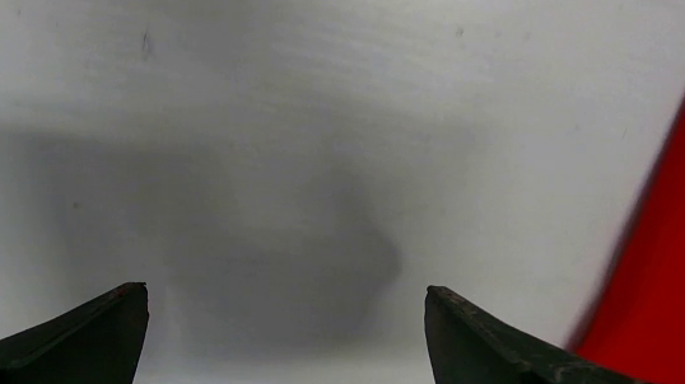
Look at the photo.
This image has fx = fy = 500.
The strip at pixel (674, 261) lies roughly 14 cm from the fingertips.
